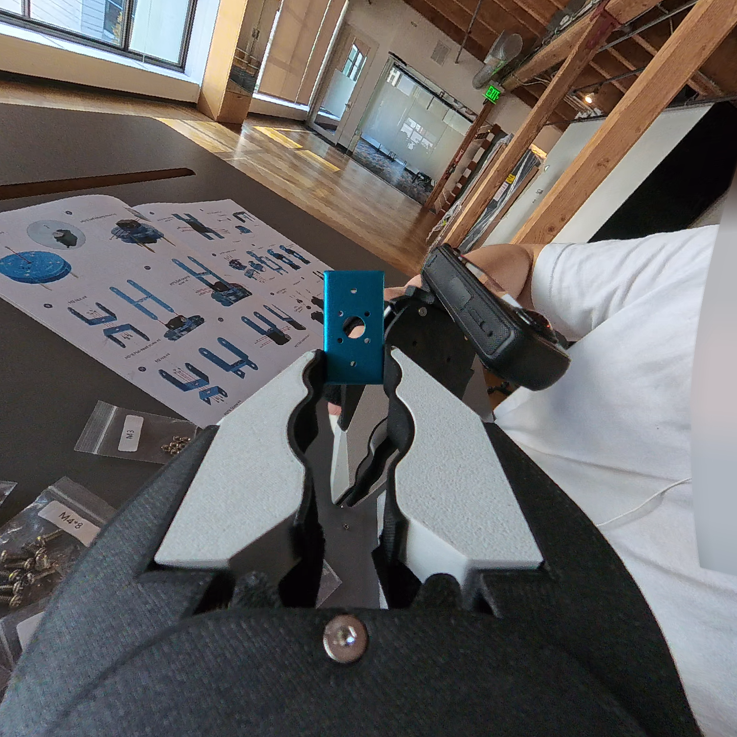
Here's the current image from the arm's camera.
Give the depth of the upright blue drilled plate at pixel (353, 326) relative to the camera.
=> 5.5 in.
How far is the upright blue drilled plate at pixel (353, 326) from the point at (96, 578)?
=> 4.1 in.
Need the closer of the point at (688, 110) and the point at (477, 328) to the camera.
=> The point at (477, 328).
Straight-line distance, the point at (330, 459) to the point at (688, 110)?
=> 219.3 in.
